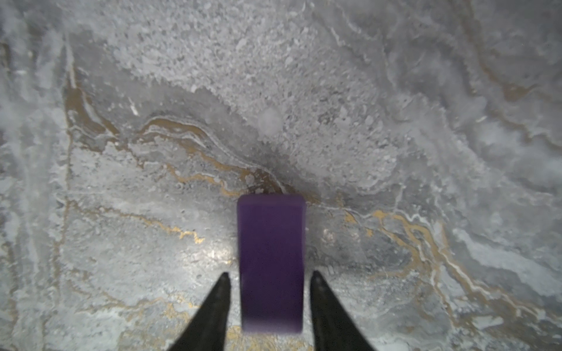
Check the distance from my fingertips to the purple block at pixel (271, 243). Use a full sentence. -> Measured from the fingertips, the purple block at pixel (271, 243) is 26 millimeters away.
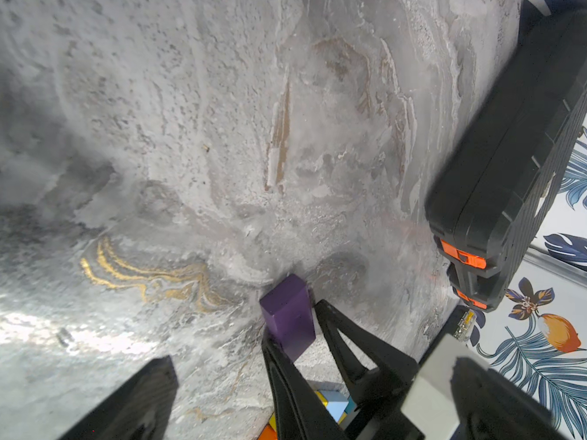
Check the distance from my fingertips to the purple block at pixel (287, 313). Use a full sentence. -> Measured from the fingertips, the purple block at pixel (287, 313) is 92 millimeters away.
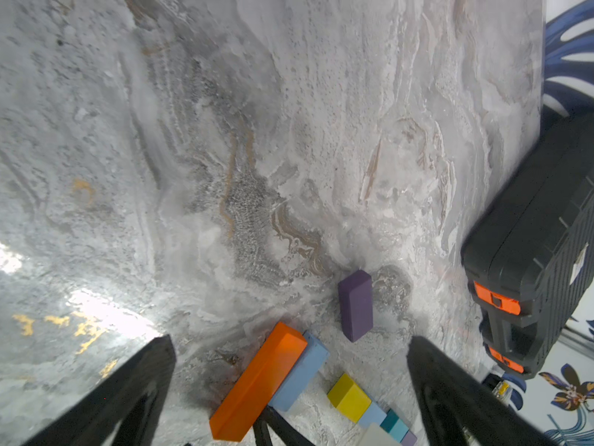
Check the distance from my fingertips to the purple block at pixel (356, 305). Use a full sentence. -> Measured from the fingertips, the purple block at pixel (356, 305) is 147 millimeters away.
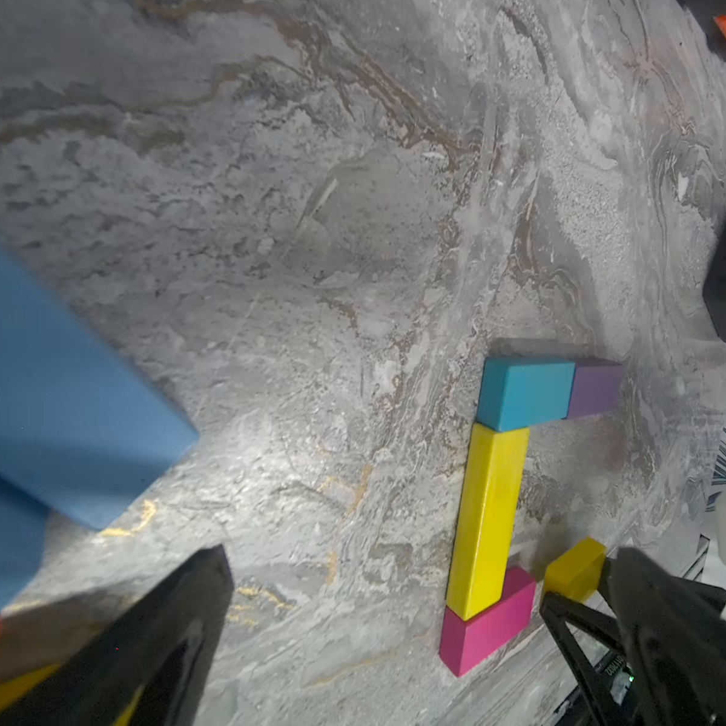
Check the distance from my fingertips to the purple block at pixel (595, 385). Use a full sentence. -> Measured from the fingertips, the purple block at pixel (595, 385) is 178 millimeters away.
